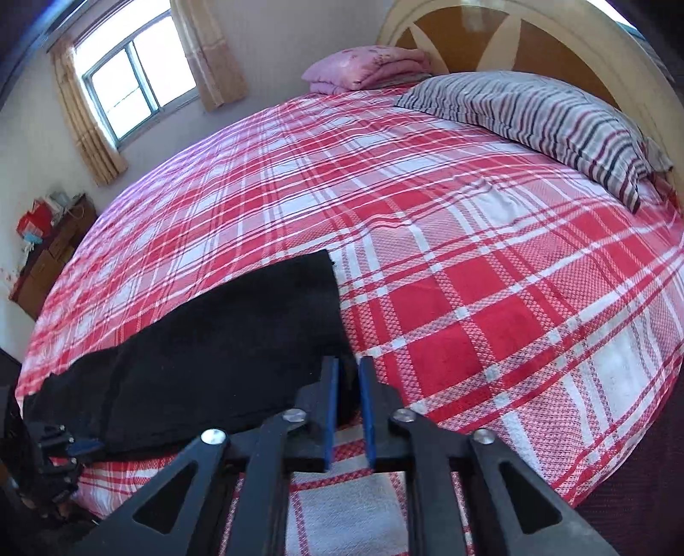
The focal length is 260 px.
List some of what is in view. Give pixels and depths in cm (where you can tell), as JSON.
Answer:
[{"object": "folded pink blanket", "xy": [367, 69], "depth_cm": 70.5}, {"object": "wooden headboard", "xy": [491, 38]}, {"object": "low brown dresser", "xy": [51, 256]}, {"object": "pants", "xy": [213, 355], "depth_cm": 16.5}, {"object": "striped pillow", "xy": [534, 119], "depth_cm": 25.5}, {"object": "window", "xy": [128, 81]}]

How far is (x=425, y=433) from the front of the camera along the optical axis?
0.068 metres

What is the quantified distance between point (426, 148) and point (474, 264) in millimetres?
288

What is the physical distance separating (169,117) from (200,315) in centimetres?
239.0

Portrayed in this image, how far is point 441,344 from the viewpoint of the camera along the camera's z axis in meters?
0.126

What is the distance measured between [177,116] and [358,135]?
83.28 inches

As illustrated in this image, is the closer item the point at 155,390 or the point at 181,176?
the point at 155,390

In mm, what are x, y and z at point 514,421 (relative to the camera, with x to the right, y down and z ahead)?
(75, 56, 88)

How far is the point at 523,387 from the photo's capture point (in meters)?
0.095

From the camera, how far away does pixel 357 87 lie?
29.33 inches

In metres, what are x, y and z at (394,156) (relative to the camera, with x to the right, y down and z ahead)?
(0.075, -0.206, 0.352)

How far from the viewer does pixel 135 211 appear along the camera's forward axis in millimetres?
618

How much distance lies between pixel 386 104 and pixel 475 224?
611 millimetres

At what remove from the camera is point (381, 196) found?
0.260 meters

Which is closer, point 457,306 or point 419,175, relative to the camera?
point 457,306

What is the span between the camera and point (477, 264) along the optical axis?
6.05 inches

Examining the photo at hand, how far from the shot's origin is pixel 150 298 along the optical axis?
285mm

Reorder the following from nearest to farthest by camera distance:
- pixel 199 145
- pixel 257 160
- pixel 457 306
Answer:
pixel 457 306, pixel 257 160, pixel 199 145
